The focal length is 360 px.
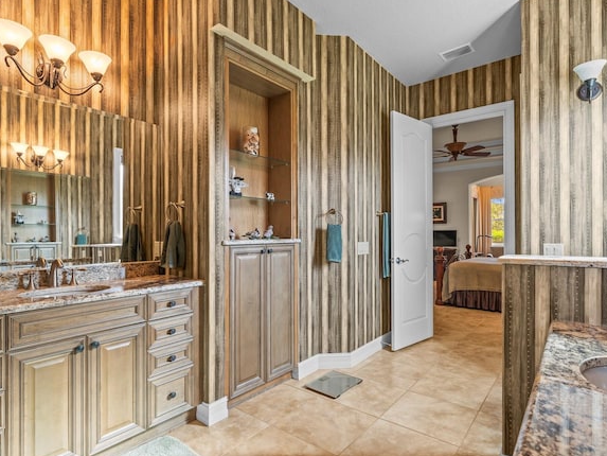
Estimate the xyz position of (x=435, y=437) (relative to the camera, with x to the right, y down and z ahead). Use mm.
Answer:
(794, 1253, 2137)

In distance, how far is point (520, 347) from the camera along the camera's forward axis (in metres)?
1.75

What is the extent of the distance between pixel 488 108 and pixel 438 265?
3.48m

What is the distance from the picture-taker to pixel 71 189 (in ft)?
7.56

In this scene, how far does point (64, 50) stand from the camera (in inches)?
85.2

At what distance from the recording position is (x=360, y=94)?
3.49 metres

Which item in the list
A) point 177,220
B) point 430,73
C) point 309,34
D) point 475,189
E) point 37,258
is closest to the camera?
point 37,258

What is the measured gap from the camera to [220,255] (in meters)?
2.40

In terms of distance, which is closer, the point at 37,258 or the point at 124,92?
the point at 37,258

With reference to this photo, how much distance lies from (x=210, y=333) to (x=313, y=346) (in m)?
1.10

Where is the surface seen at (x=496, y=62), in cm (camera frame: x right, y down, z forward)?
(199, -171, 365)

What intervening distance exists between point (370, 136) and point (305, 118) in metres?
0.87

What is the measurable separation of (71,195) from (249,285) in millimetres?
1297

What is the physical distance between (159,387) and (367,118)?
2.92 meters

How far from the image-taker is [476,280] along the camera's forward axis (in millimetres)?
5490

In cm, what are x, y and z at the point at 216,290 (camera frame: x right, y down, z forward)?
(-58, 41, 238)

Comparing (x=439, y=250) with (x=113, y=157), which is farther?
(x=439, y=250)

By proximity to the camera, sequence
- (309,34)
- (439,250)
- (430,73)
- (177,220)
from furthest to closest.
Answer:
(439,250), (430,73), (309,34), (177,220)

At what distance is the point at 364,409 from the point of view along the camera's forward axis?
2464 millimetres

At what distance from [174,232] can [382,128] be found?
2.48 metres

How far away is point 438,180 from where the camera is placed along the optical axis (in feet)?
30.9

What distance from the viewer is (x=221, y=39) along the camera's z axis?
2.38 m

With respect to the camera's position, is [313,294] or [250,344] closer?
[250,344]
